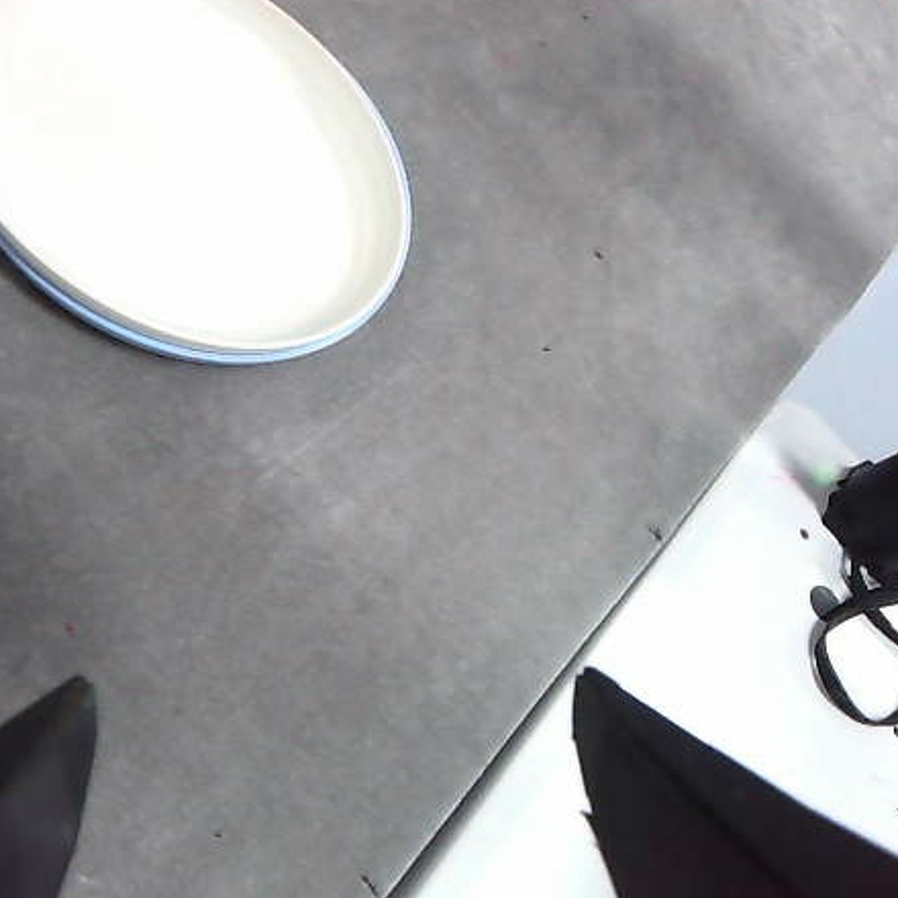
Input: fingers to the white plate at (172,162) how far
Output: 13.6 in
